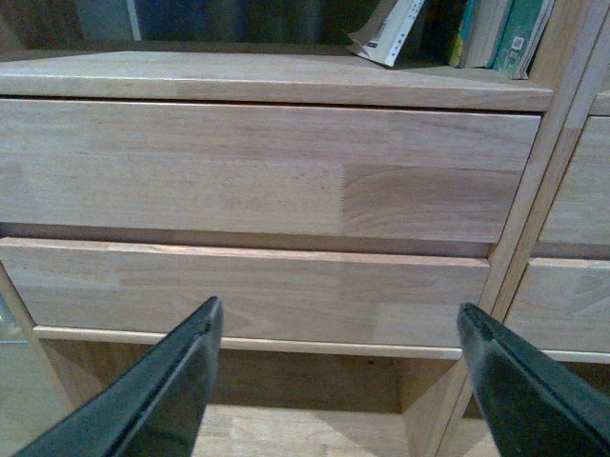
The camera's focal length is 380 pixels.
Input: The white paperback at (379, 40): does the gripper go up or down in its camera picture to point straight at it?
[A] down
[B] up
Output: [B] up
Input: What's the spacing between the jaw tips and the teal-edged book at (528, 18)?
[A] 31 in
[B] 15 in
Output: [B] 15 in
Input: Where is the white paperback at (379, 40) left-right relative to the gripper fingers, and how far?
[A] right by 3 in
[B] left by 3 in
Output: [A] right by 3 in
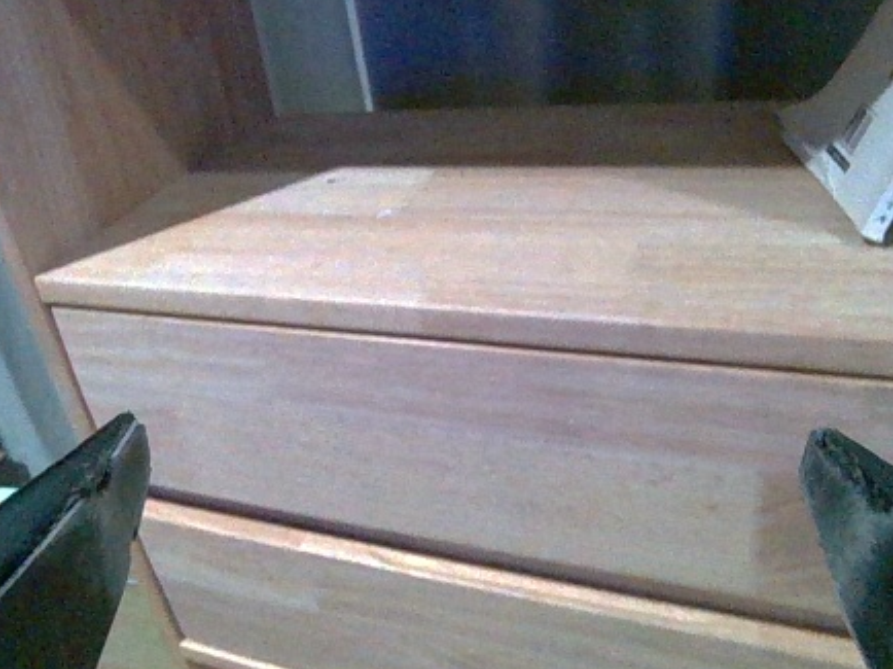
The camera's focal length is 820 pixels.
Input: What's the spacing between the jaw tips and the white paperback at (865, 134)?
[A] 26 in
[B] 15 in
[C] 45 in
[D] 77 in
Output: [B] 15 in
